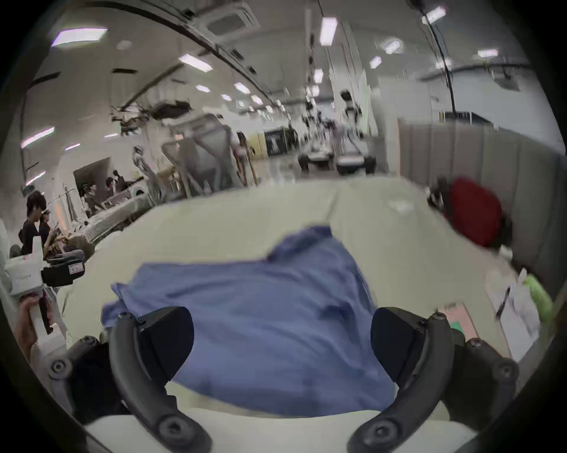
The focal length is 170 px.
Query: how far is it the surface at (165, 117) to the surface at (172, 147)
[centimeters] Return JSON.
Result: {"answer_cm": 684.1}
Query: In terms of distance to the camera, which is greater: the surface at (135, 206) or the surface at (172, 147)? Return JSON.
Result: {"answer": "surface at (135, 206)"}
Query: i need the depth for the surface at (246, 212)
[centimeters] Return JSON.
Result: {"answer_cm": 72.2}
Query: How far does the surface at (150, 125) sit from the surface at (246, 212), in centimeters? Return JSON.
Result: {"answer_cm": 804.8}
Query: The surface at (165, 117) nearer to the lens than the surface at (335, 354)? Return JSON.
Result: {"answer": false}
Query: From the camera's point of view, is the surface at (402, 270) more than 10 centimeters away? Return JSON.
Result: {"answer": true}
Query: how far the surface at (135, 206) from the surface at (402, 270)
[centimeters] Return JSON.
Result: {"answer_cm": 257.1}
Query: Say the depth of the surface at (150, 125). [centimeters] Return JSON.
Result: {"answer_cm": 477.5}
